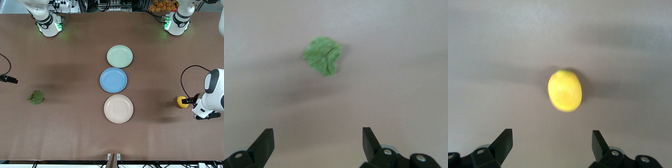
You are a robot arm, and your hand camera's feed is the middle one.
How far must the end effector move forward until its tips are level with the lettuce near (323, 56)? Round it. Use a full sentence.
The along-axis distance from the fingertips to the lettuce near (323, 56) works out to 10 inches.
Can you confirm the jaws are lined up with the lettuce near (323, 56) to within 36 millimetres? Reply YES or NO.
NO
